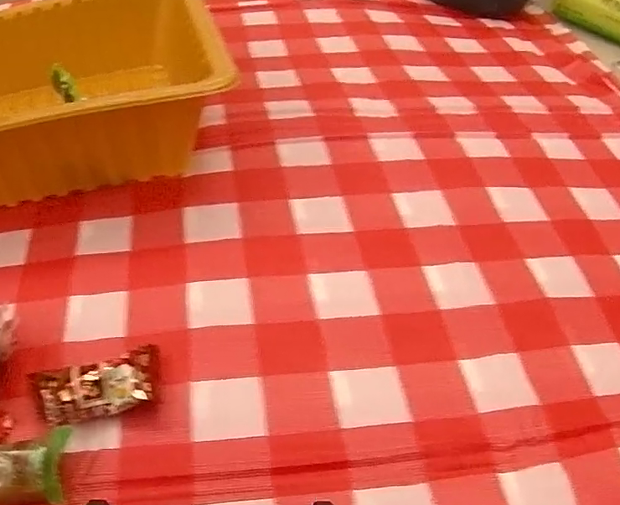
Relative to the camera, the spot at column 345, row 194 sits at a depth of thirty-four centimetres.
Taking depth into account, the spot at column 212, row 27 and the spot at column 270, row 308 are eighteen centimetres apart.
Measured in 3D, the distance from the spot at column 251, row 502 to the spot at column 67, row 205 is twenty centimetres.
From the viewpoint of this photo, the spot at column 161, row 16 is forty-four centimetres away.
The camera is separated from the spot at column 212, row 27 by thirty-five centimetres.
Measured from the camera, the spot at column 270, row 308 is twenty-seven centimetres away.
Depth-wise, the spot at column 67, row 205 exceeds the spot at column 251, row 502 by thirteen centimetres.
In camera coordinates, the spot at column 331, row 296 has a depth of twenty-eight centimetres.
